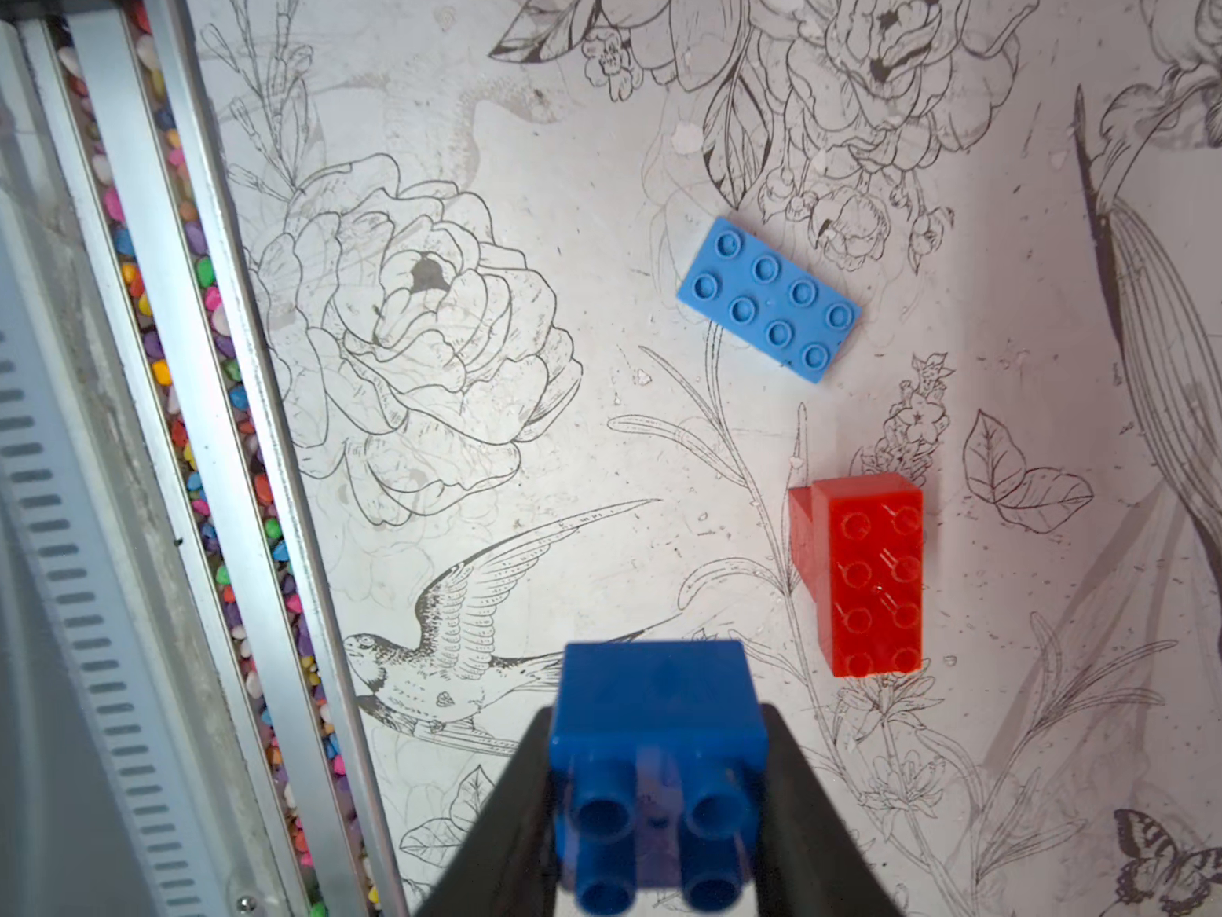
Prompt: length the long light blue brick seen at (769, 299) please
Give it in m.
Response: About 0.064 metres.

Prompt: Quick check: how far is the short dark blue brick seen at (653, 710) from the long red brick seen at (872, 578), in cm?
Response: About 12.3 centimetres.

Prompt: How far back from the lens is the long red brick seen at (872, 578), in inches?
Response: About 7.0 inches.

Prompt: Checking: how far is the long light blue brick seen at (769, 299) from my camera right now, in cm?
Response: About 19.8 centimetres.

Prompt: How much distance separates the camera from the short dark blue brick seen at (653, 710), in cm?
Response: About 8.1 centimetres.

